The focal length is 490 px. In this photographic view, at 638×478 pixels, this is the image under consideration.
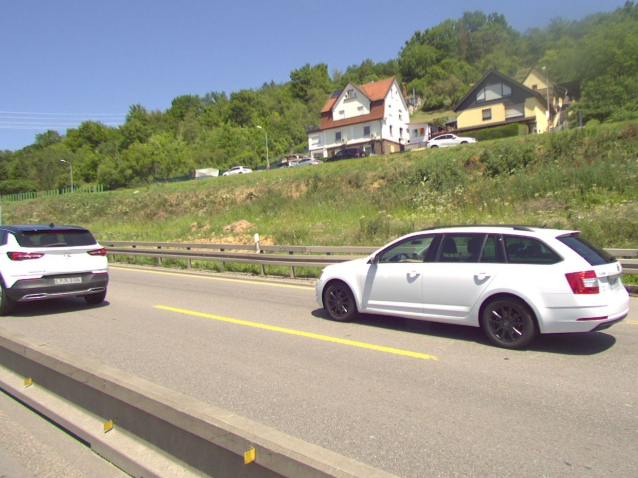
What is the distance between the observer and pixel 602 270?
16.9 ft

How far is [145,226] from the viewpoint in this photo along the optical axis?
49246 mm

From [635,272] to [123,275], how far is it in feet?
23.8

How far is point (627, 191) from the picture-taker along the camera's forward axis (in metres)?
22.3

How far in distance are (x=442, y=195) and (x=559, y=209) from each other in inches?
423

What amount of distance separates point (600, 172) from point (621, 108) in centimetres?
3365

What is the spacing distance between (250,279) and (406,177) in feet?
79.4

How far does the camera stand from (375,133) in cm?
6483

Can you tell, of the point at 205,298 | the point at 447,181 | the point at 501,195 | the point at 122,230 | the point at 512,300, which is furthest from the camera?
the point at 122,230

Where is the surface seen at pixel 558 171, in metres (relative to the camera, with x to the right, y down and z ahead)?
(13.23, -3.66, 26.43)

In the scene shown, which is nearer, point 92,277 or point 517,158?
point 92,277

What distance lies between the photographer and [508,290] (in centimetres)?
573

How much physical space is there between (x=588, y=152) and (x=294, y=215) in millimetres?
20146

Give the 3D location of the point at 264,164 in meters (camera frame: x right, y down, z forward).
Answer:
(-8.95, -11.91, 79.11)

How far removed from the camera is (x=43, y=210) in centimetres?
6754

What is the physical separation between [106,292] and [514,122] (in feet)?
179

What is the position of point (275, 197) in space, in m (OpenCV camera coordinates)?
(-3.83, -3.58, 43.30)

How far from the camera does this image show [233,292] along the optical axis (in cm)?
1147

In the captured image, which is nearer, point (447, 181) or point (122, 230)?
point (447, 181)

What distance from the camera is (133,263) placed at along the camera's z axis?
8.38 metres

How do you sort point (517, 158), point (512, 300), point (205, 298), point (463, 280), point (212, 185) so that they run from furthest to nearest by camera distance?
1. point (212, 185)
2. point (517, 158)
3. point (205, 298)
4. point (463, 280)
5. point (512, 300)

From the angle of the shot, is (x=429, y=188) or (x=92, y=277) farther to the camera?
(x=429, y=188)

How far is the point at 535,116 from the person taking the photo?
5365cm
